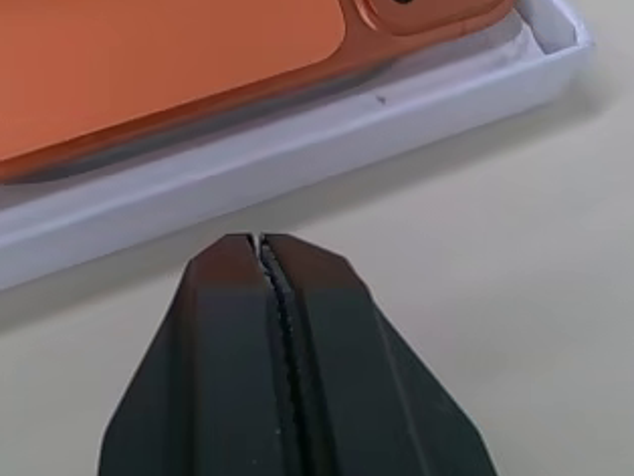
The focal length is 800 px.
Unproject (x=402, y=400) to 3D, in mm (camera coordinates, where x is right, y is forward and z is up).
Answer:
(7, 69, -13)

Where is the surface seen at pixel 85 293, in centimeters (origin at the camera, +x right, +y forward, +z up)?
(-5.1, 17.0, -1.2)

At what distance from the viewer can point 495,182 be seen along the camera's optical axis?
0.203 metres

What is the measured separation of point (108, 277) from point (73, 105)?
40 millimetres

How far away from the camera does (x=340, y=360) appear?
2.77 inches

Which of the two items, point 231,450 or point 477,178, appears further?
point 477,178

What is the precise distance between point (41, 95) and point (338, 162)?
7.1 cm

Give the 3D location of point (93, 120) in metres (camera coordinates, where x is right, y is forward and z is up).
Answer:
(-0.045, 0.156, 0.024)

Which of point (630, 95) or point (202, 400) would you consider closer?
point (202, 400)

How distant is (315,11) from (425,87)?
38mm

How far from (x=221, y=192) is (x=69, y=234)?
0.035 metres

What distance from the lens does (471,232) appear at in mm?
195

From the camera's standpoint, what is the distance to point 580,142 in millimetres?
213

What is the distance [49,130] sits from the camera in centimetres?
15.3

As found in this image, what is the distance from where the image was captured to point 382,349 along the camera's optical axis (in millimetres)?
73

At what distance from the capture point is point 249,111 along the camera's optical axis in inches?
7.21

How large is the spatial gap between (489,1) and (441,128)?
0.031m

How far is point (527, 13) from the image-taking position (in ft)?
0.704

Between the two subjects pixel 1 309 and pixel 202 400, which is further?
pixel 1 309

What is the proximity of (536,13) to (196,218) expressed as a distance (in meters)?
0.104

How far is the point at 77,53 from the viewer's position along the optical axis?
0.504 ft
